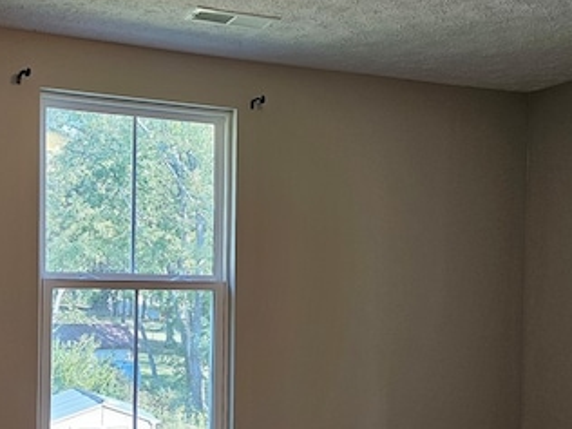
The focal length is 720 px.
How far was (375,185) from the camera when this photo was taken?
3448 mm

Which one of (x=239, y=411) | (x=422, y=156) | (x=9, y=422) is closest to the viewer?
(x=9, y=422)

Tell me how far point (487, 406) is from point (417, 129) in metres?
1.40

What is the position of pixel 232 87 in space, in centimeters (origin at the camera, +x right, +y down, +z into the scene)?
(-24, -54, 315)

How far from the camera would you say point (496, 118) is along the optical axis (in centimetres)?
380

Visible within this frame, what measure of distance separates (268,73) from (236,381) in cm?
134

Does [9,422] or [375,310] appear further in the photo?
[375,310]

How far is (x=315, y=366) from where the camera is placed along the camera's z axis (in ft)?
10.6

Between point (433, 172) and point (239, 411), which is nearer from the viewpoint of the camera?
point (239, 411)

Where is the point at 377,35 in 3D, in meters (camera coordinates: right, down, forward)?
(0.34, -0.68, 2.95)

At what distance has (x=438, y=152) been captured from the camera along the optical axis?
3.62m

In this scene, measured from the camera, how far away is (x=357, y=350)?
3.34 meters

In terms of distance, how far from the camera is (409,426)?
11.3 feet

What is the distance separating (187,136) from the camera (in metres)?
3.10

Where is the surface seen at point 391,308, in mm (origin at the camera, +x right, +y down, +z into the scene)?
(486, 446, 3447)

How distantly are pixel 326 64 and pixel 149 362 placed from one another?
4.95ft

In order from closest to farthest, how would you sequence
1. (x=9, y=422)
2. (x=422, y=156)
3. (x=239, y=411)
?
(x=9, y=422) < (x=239, y=411) < (x=422, y=156)

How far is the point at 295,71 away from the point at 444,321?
1.38m

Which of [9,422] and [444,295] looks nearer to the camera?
[9,422]

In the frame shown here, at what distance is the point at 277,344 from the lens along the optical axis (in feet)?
10.3

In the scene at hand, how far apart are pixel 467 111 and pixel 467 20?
3.14 feet

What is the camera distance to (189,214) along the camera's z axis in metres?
3.07

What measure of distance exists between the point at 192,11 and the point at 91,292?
44.6 inches
